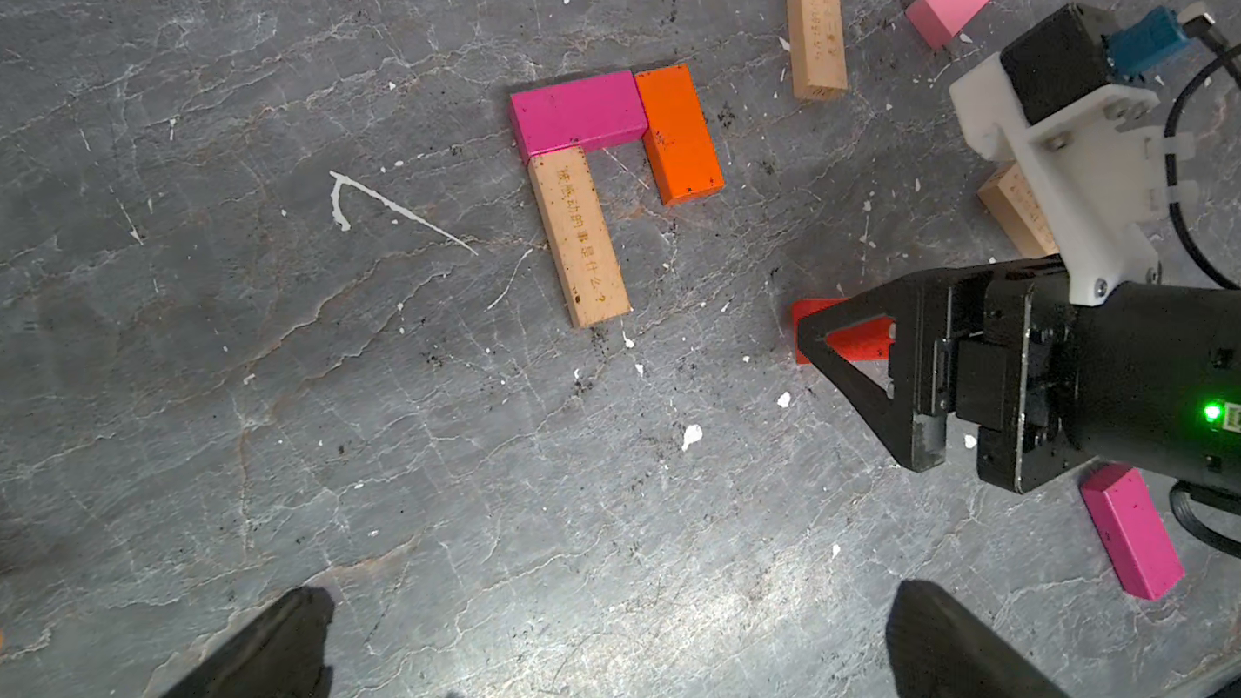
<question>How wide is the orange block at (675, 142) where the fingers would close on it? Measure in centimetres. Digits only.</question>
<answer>3.3</answer>
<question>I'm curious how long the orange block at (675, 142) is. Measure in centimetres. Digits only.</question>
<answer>6.2</answer>
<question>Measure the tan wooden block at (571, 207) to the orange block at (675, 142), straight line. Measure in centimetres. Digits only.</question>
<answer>6.1</answer>
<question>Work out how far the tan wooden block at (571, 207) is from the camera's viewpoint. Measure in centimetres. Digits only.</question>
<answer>26.2</answer>
